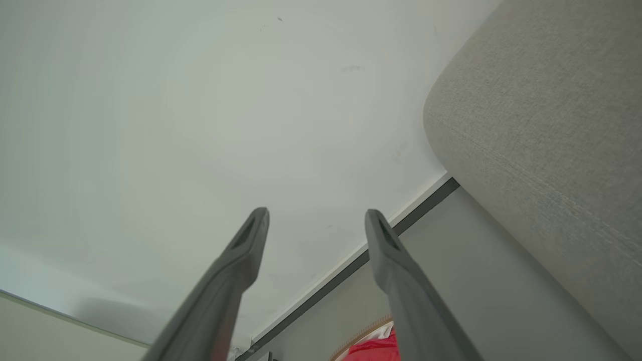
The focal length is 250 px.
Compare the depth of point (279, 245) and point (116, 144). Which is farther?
Point (279, 245) is further away.
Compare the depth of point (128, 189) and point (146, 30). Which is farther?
Point (128, 189) is further away.
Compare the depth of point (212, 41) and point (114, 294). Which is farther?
Point (114, 294) is further away.
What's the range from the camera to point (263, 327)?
Estimated at 1004 mm.
